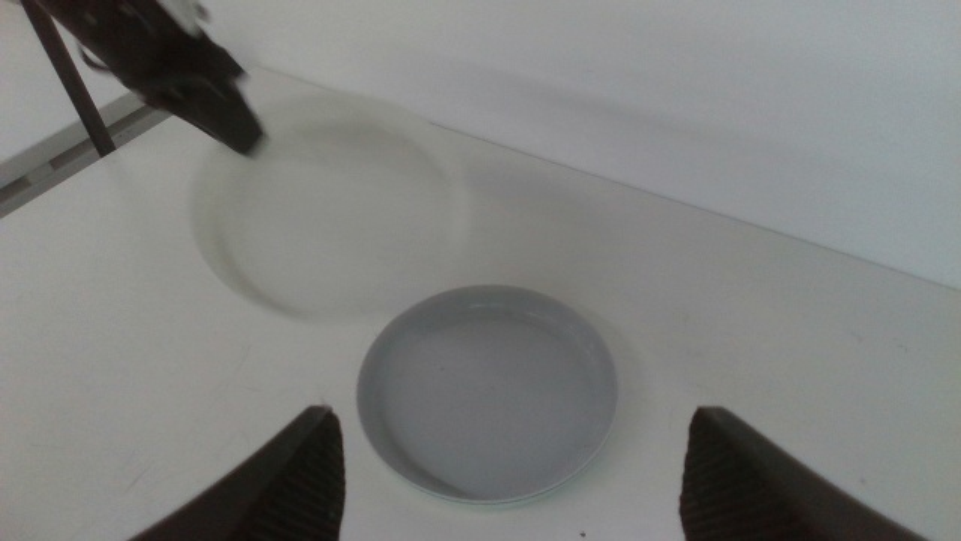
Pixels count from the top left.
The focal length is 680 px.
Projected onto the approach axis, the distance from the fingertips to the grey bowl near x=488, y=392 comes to 35 centimetres.
